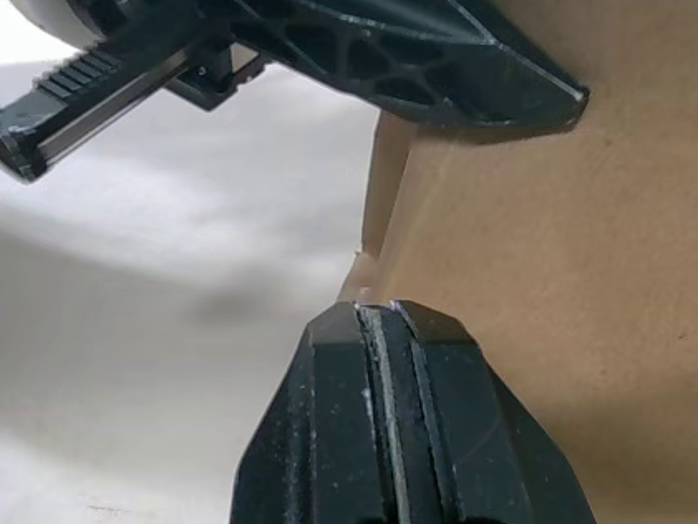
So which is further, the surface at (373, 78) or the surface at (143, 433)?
the surface at (143, 433)

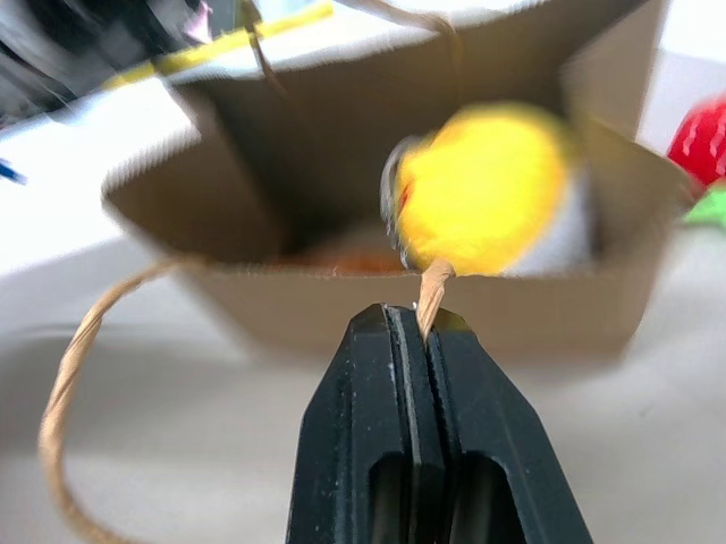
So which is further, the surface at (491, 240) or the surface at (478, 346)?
the surface at (491, 240)

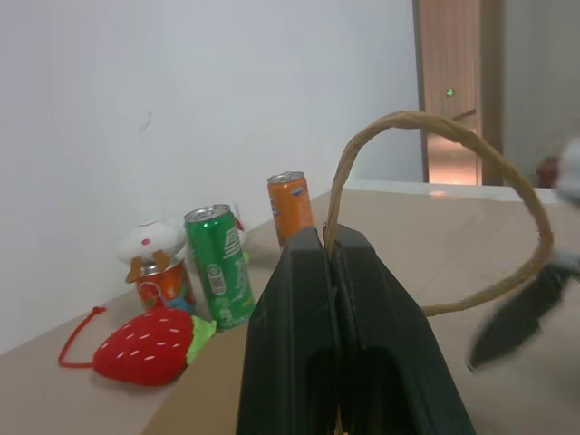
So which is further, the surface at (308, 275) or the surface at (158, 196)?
the surface at (158, 196)

